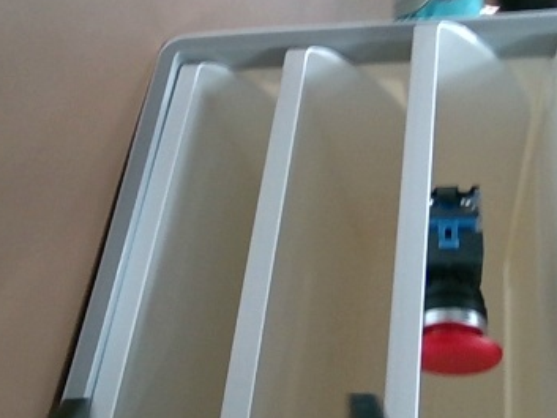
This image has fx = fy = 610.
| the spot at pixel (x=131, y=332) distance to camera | 11.8in |
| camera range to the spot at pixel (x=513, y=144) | 13.8in |
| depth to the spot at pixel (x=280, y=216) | 11.1in |
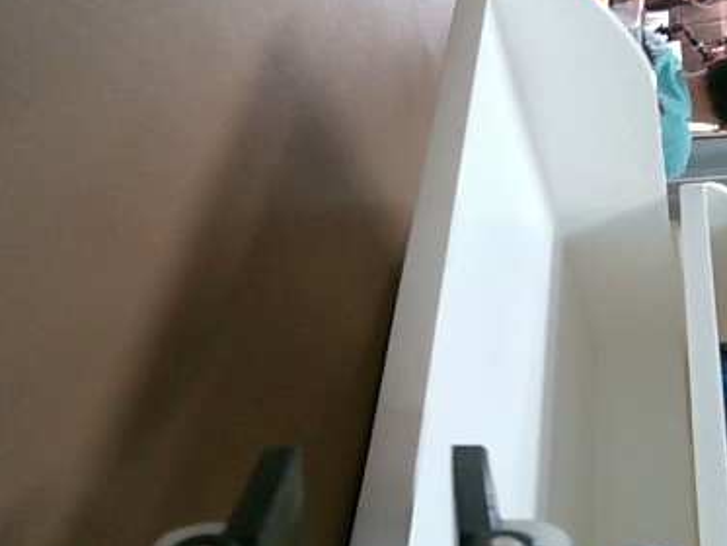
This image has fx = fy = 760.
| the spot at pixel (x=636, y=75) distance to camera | 13.6in |
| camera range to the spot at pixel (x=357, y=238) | 14.5in |
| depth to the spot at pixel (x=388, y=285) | 16.0in |
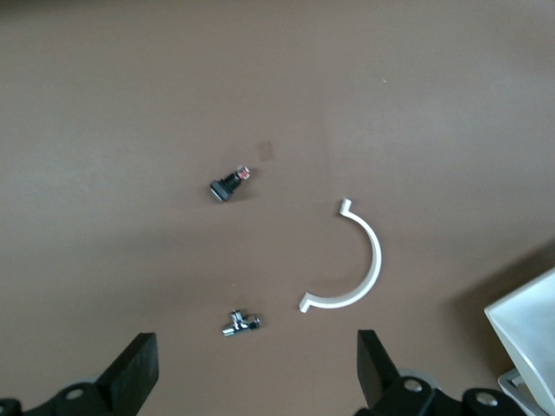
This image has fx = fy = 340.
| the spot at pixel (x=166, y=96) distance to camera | 20.6in |
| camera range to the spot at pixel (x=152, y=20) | 20.1in |
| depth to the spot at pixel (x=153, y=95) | 20.6in |
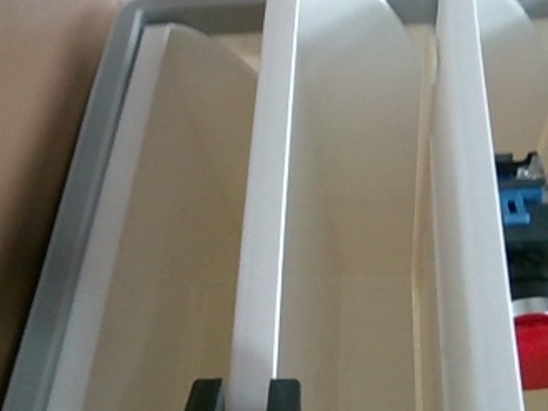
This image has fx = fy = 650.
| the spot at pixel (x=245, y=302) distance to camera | 6.7in |
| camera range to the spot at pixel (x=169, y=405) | 11.2in |
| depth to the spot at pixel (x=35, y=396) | 8.7in |
